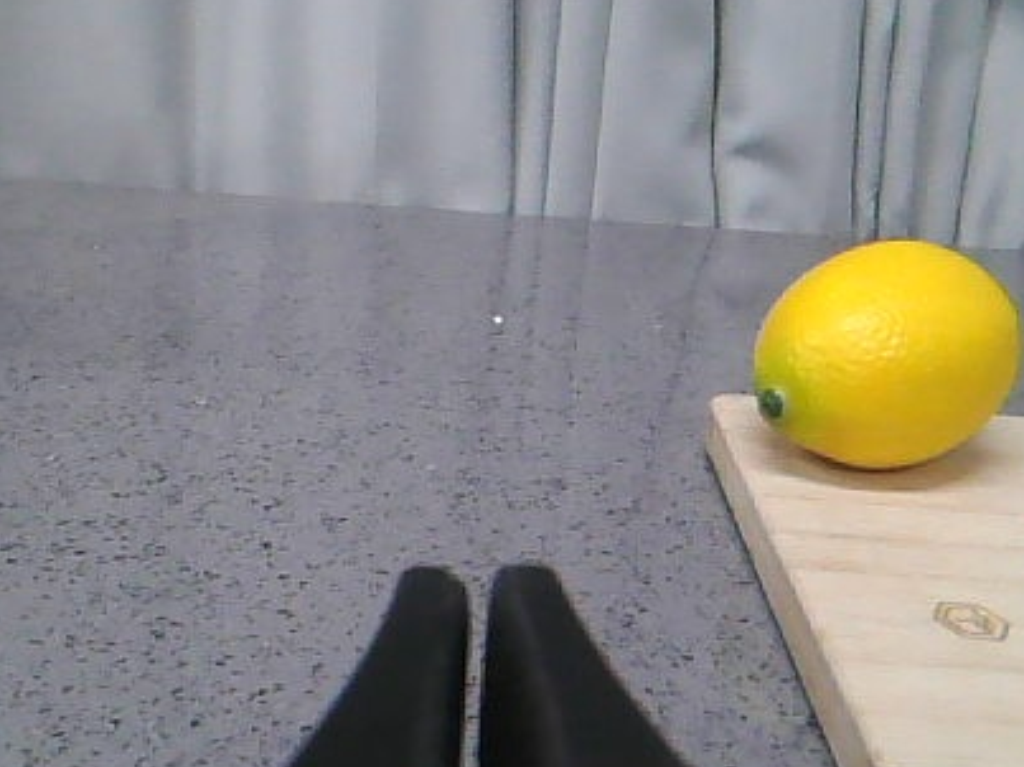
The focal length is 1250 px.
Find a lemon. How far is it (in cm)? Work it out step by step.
Pixel: (890, 351)
Opposite edges: (778, 299), (996, 408)
Apparent size = √((996 − 778)² + (408 − 299)²) = 244 px
Actual size ≈ 7.0 cm
Distance = focal length × actual size / apparent size = 1250 × 7.0 / 244 = 35.9 cm
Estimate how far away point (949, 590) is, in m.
0.317
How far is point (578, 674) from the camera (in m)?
0.091
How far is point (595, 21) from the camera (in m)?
0.710
